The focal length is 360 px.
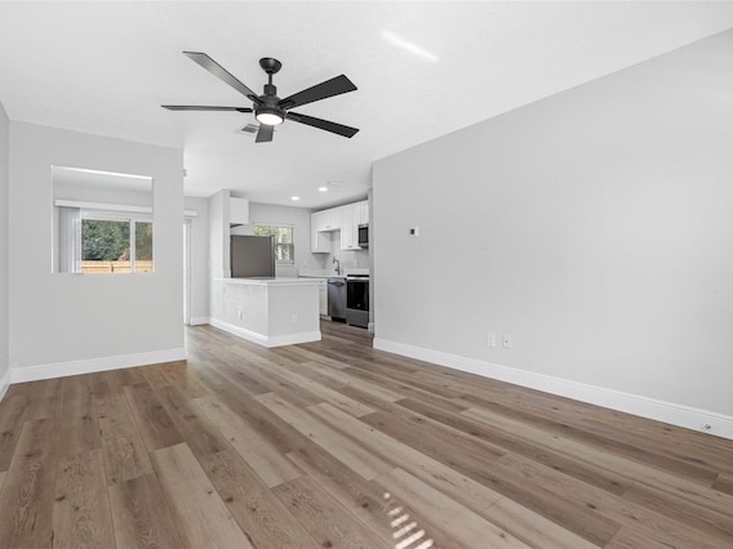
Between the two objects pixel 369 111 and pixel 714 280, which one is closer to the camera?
pixel 714 280

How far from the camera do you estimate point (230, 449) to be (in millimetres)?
2168

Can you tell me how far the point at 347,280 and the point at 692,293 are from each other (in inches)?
209

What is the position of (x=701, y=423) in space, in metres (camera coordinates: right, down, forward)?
(2.19, 0.97, 2.32)

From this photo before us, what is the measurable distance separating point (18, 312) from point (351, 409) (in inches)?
135

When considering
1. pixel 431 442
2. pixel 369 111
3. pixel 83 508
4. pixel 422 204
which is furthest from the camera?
pixel 422 204

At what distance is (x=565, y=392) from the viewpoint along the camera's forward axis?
2.97 m

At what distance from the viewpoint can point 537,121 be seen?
124 inches

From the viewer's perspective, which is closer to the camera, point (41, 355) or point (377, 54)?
point (377, 54)

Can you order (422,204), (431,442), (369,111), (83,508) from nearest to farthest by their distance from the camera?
(83,508)
(431,442)
(369,111)
(422,204)

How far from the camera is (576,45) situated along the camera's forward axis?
2361 millimetres

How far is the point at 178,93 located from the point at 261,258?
4.26m

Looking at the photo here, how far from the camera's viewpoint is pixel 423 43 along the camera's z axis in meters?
2.35

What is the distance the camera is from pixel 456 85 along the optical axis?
2.89 metres

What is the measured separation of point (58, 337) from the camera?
376cm

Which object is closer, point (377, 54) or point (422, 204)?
point (377, 54)

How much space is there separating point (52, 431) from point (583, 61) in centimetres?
444

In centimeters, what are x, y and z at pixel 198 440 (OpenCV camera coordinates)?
(-105, 104, 229)

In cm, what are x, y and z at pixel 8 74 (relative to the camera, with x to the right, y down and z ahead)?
(-266, -149, 275)

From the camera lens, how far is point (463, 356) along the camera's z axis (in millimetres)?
3777

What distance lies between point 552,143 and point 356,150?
2257 mm

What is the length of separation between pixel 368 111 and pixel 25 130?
11.1 feet

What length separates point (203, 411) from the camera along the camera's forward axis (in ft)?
9.04
